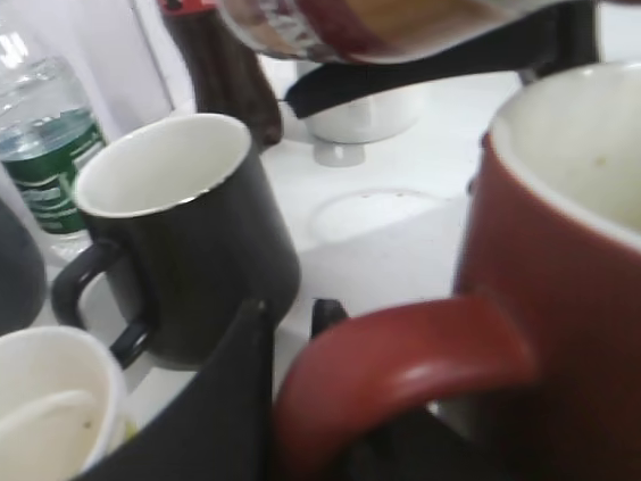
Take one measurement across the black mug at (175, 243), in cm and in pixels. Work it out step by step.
Real span: about 8.4 cm
Edges: (54, 291), (277, 205)
Span in pixels = sqrt((277 - 54)^2 + (291 - 205)^2) = 239 px
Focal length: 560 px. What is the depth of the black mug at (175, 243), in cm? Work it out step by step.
Depth = focal length * real span / span in pixels = 560 * 8.4 / 239 = 19.7 cm
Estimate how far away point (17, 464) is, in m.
0.153
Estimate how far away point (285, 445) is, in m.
0.072
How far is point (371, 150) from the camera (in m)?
0.304
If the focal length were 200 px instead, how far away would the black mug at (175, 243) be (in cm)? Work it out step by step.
Depth = focal length * real span / span in pixels = 200 * 8.4 / 239 = 7.0 cm
